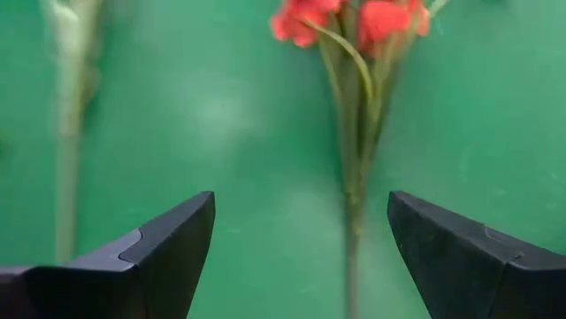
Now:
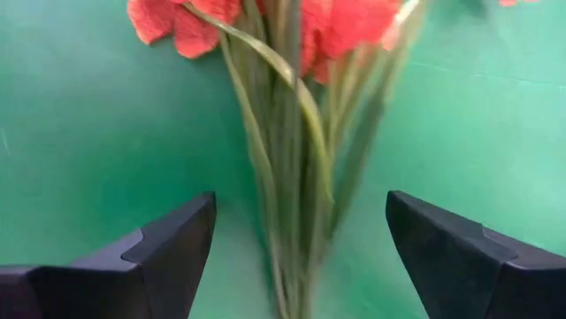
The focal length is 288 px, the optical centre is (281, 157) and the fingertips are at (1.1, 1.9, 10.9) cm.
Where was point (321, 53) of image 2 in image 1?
[370, 40]
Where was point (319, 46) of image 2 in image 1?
[369, 36]
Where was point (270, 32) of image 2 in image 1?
[343, 30]
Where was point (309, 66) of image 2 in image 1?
[364, 48]
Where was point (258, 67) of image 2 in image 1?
[340, 52]
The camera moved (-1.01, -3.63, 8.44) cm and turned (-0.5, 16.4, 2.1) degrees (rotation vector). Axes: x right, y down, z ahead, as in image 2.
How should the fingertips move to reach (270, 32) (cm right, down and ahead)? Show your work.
Same point in image 1: (343, 30)
Lens distortion: small, but the point shifts too little to triangulate reliably
Depth: about 9.9 cm
Right of the camera = (x - centre x) * depth / focal length = (270 - 281) * 9.9 / 288 = -0.4 cm
Down from the camera = (y - centre y) * depth / focal length = (32 - 157) * 9.9 / 288 = -4.3 cm
From the fingertips = (right, down, depth) - fingertips = (-0.4, -4.3, 9.9) - (1.1, 1.9, 10.9) = (-1.5, -6.2, -1.0) cm
If I closed now, would that point be between the fingertips? no
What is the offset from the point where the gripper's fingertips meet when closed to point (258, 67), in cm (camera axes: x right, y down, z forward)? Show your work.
Same point in image 1: (340, 52)
Lens distortion: small, but the point shifts too little to triangulate reliably
Depth: about 10.0 cm
Right of the camera = (x - centre x) * depth / focal length = (258 - 281) * 10.0 / 288 = -0.8 cm
Down from the camera = (y - centre y) * depth / focal length = (67 - 157) * 10.0 / 288 = -3.1 cm
From the fingertips = (right, down, depth) - fingertips = (-0.8, -3.1, 10.0) - (1.1, 1.9, 10.9) = (-1.9, -5.0, -0.9) cm
If I closed now, would that point be between the fingertips? no
